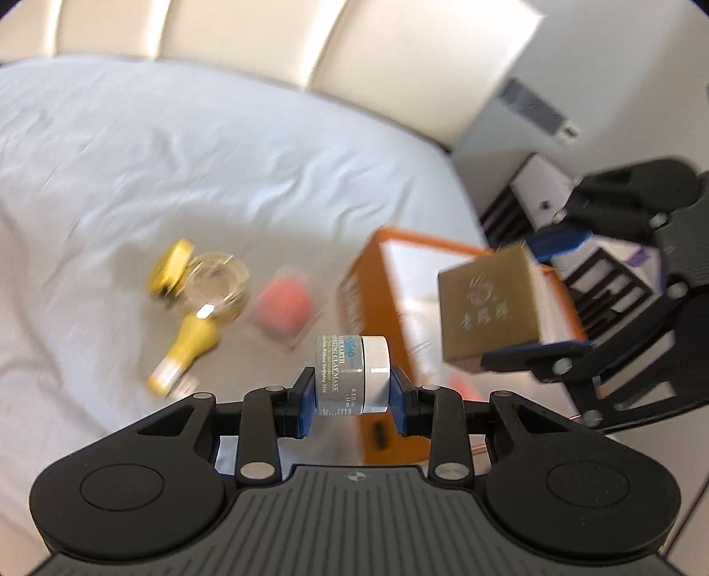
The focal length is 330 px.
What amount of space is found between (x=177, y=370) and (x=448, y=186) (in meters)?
0.65

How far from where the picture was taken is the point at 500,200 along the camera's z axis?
3.394ft

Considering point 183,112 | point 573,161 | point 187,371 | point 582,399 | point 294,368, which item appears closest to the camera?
point 582,399

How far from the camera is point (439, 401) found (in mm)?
93

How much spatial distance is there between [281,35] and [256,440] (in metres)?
0.86

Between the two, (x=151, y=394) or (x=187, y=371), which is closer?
(x=151, y=394)

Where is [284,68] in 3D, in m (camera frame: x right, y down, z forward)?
(-0.182, -0.571, 0.678)

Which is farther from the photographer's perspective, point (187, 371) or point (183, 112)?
point (183, 112)

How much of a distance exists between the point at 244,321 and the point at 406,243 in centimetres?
17.8

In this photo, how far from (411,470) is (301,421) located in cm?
4.7

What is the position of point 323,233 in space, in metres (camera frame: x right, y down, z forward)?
(-0.044, -0.084, 0.438)

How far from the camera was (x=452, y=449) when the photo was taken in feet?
0.23

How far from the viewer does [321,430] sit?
0.28m

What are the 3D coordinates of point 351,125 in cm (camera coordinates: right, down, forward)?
(-1.3, -39.2, 69.0)

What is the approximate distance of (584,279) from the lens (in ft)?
2.25

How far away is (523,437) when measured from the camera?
0.07m

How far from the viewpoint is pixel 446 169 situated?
0.75m

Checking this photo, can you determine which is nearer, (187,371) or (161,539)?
(161,539)

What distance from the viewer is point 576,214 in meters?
0.14

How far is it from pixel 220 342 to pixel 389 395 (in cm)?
21.7

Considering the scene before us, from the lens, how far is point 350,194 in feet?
1.69

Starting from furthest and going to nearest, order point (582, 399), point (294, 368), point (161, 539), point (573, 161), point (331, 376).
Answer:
point (573, 161)
point (294, 368)
point (331, 376)
point (582, 399)
point (161, 539)

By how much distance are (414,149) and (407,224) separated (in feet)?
1.07
